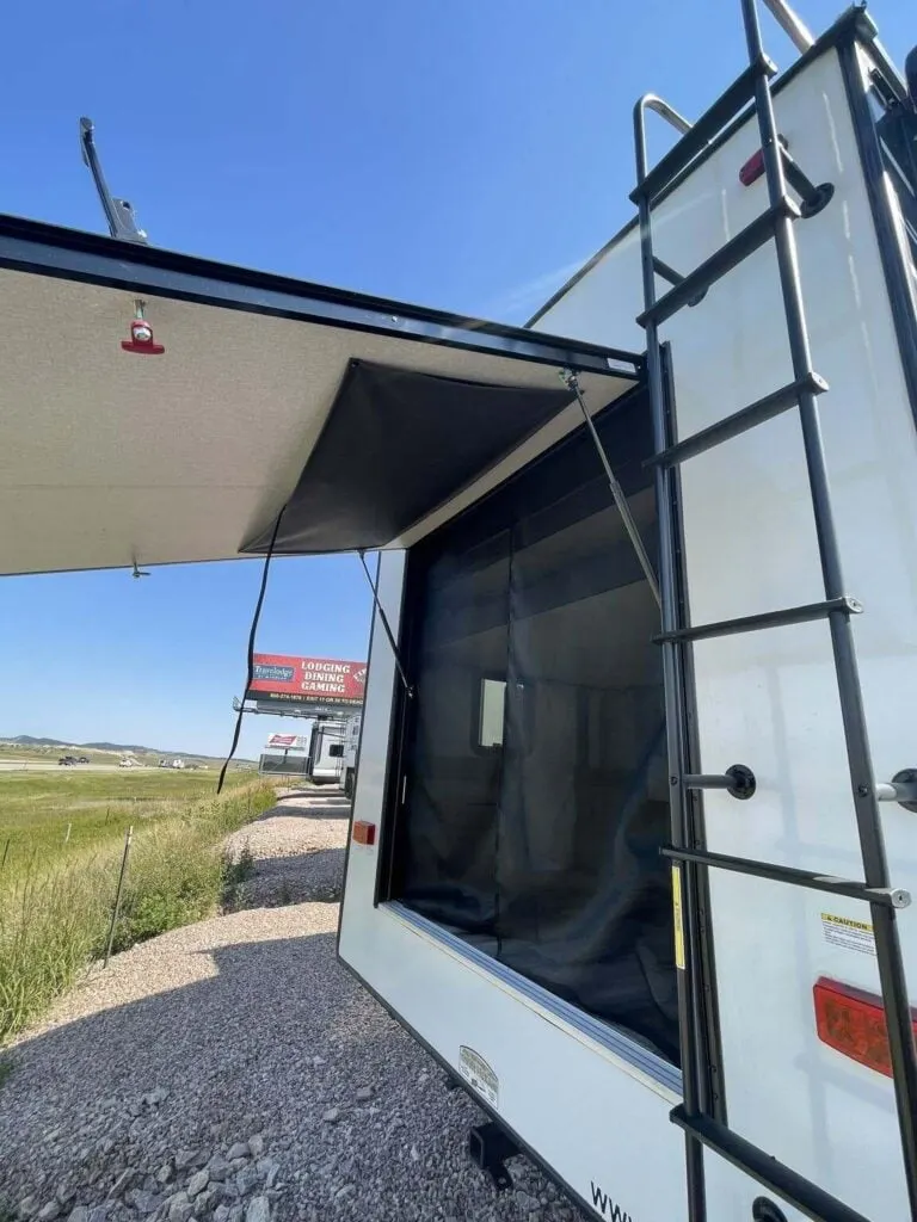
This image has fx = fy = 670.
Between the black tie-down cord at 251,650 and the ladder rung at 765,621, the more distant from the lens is the black tie-down cord.
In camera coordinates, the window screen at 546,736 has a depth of 1.6 meters.
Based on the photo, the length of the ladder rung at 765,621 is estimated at 0.3 meters.
